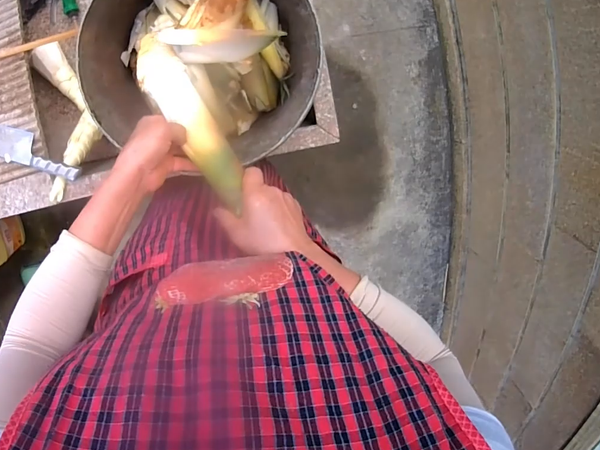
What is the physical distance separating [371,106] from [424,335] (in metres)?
1.025

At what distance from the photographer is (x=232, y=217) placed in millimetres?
392

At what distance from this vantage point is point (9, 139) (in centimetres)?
49.6

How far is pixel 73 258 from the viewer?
11.59 inches

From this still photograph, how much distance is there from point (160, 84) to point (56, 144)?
1.657ft

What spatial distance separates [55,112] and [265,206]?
635 mm

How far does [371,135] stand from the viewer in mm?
1286

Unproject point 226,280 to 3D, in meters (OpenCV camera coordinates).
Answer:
(-0.064, 0.050, 0.320)

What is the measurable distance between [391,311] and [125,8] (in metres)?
0.530

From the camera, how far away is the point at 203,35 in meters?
0.371

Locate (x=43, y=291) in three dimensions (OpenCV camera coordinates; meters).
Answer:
(-0.234, 0.071, 0.277)

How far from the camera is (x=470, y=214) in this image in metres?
1.375

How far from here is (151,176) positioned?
362 mm

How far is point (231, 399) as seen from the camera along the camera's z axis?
197 mm

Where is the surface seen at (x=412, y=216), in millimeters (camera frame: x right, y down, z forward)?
(464, -25, 1460)

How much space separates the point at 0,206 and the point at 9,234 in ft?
1.498

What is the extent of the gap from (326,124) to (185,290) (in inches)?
16.69

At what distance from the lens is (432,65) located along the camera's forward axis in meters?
1.211
